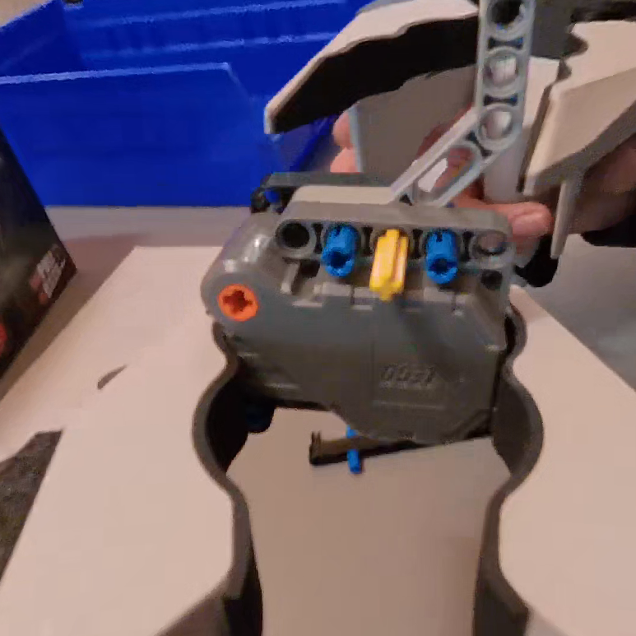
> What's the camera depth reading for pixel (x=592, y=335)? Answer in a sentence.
It's 31.3cm away.
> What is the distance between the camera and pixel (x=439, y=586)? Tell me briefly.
Close to 23.2cm.
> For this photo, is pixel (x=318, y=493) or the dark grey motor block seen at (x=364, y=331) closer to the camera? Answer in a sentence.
The dark grey motor block seen at (x=364, y=331) is the nearer one.
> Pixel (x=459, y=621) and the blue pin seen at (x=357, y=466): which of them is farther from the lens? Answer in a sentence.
The blue pin seen at (x=357, y=466) is deeper.
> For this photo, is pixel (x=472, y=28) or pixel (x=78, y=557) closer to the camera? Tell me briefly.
Closer: pixel (x=78, y=557)
